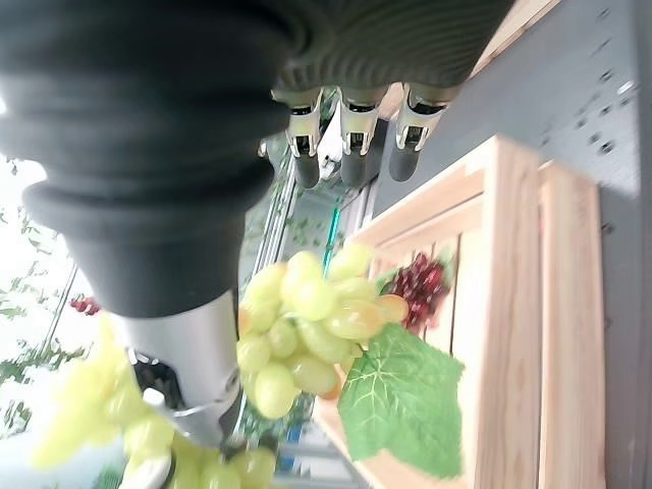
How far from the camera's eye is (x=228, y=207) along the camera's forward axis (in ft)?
0.206

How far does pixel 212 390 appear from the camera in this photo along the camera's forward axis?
0.090 m

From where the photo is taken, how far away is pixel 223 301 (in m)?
0.080

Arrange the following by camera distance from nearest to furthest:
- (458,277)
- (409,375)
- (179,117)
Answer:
(179,117) → (409,375) → (458,277)

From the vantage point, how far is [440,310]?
39.0 centimetres

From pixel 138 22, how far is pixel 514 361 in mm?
254

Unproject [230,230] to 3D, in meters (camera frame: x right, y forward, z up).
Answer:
(-0.017, 0.068, 0.006)

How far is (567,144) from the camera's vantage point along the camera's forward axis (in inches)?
12.74

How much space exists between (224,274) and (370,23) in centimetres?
6.2

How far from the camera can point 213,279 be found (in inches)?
2.87

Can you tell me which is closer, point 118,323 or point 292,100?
point 118,323

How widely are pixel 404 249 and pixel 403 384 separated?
0.349 m

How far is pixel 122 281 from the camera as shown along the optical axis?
0.066m

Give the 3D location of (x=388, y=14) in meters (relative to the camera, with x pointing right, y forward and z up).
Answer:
(0.016, 0.066, 0.050)

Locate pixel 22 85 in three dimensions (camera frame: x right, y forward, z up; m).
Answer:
(-0.040, 0.044, 0.024)

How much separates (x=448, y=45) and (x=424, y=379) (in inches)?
5.89

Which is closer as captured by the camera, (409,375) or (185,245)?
(185,245)

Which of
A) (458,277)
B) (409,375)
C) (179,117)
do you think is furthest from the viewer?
(458,277)

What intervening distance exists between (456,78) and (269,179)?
68mm

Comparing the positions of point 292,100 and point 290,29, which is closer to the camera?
point 290,29

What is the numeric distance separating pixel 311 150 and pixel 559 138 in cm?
31.5

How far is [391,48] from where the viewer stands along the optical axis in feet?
0.251

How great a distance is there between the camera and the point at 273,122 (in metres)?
0.062
